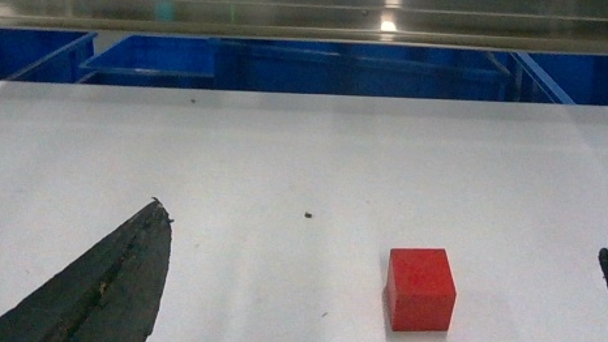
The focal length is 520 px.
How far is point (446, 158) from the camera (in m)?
0.47
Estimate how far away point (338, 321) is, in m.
0.32
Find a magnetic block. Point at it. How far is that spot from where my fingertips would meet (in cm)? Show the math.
Where the fingertips would meet: at (389, 223), depth ≈ 10.1 cm
Magnetic block: at (422, 287), depth ≈ 30.3 cm
Ahead = object depth − fingertip depth = 30.3 − 10.1 = 20.2 cm
Right of the fingertips ≈ 3.7 cm
Down from the fingertips ≈ 8.3 cm
Straight-line distance = √(ahead² + right² + down²) = √(20.2² + 3.7² + 8.3²) = 22.1 cm
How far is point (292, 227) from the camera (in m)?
0.39
